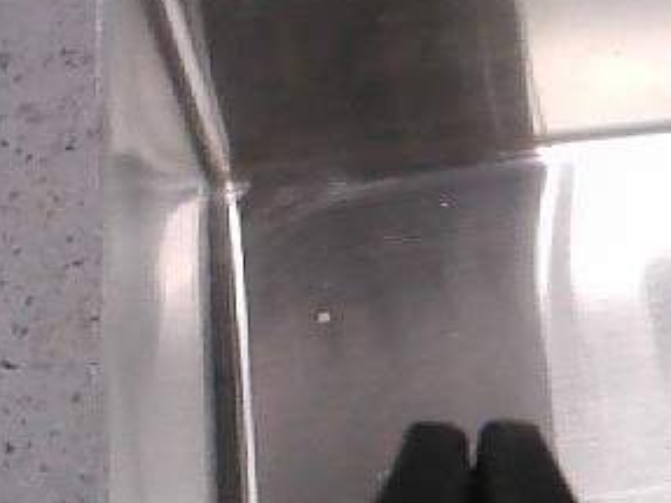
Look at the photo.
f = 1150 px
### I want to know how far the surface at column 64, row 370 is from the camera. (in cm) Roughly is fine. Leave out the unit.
27

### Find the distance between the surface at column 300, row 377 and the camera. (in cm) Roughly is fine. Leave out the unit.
50

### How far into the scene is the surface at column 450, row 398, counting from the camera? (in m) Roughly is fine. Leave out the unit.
0.49

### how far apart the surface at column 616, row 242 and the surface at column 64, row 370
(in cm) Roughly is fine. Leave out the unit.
31

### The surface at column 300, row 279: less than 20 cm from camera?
No.

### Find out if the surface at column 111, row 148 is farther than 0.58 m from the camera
No.

